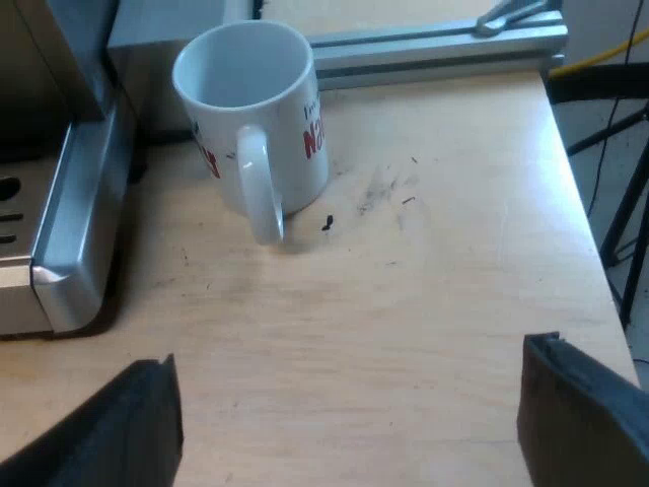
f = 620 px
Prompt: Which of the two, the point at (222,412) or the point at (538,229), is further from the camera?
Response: point at (538,229)

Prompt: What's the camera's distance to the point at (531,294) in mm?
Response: 361

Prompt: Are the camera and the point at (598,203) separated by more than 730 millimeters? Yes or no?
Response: yes

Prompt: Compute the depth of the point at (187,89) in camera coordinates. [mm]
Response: 363

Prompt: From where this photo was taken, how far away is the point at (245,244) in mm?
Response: 400

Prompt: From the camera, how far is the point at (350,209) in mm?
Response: 409

